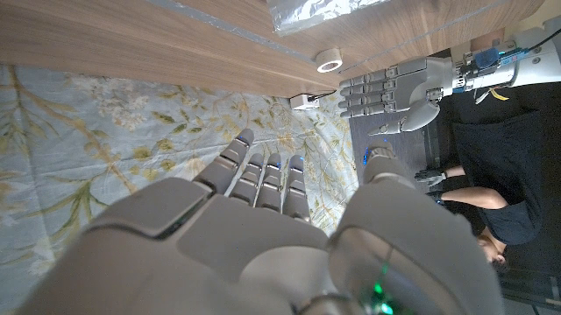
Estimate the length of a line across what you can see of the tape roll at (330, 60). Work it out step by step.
Physical size ≈ 6.4 cm
Opposite edges: (316, 63), (341, 57)
Apparent size = √((341 − 316)² + (63 − 57)²) = 26 px
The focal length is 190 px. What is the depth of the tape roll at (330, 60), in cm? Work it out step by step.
Depth = focal length × physical size / apparent size = 190 × 6.4 / 26 = 46.8 cm
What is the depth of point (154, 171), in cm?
43.3
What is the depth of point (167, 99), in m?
0.481
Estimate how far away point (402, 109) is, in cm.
39.2
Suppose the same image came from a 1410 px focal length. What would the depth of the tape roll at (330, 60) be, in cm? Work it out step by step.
Depth = focal length × physical size / apparent size = 1410 × 6.4 / 26 = 347.1 cm
